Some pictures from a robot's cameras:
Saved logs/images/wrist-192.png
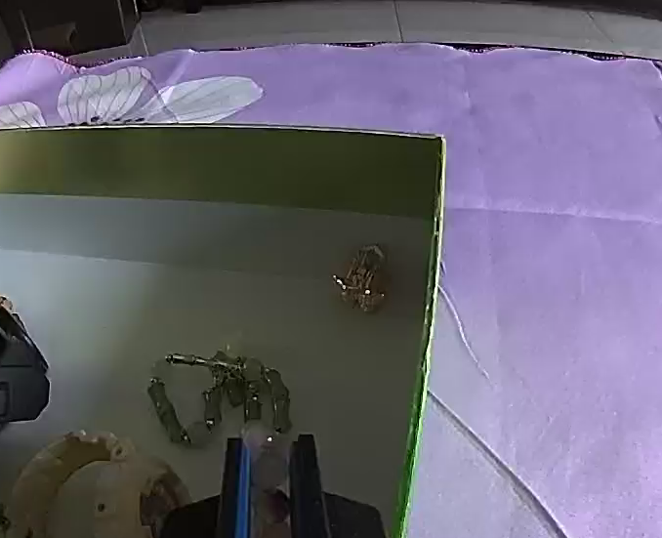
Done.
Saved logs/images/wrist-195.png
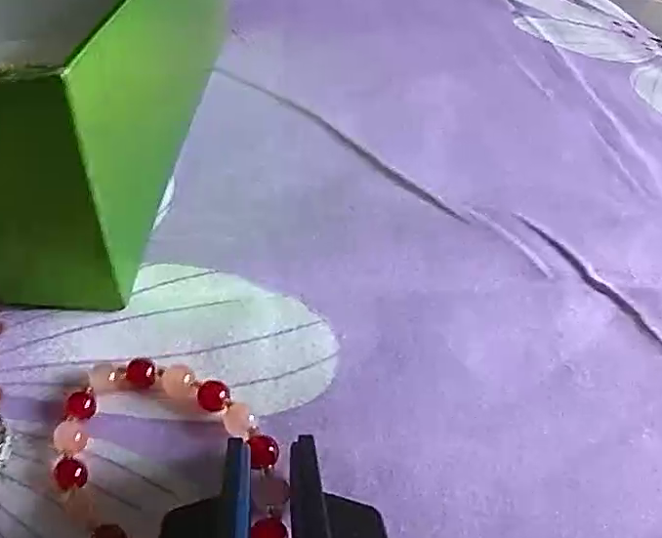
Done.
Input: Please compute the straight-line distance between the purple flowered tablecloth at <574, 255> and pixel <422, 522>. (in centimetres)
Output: Roughly 10.7 centimeters
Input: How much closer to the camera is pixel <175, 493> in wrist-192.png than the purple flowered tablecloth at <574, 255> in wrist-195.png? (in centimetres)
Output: 3.1 centimeters
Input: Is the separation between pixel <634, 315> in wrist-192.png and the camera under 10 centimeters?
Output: Nope
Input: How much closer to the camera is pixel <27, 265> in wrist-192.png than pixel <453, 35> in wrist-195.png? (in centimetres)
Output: 4.9 centimeters
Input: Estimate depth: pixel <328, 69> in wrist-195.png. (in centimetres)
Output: Roughly 27.3 centimeters
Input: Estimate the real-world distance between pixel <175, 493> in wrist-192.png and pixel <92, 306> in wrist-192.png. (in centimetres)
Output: Roughly 11.6 centimeters
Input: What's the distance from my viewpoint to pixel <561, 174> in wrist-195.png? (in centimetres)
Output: Roughly 22.2 centimeters
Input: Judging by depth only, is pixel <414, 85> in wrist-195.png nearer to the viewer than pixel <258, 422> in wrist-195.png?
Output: Nope
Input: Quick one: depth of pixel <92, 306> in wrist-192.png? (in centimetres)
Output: Roughly 24.4 centimeters
